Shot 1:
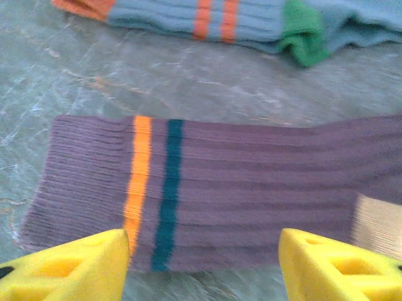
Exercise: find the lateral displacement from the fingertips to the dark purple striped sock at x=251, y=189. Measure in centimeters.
Right 2.8 centimeters.
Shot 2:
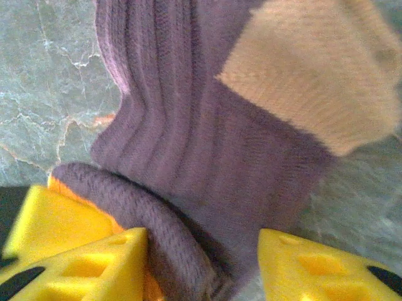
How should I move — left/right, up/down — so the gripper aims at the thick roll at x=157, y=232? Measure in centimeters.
Left 1.8 centimeters, then up 0.5 centimeters.
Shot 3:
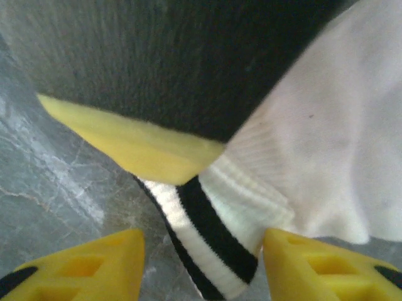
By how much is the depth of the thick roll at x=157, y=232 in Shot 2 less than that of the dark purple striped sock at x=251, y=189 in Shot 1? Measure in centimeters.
5.6 centimeters.
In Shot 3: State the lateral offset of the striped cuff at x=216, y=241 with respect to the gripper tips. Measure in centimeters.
Right 0.4 centimeters.
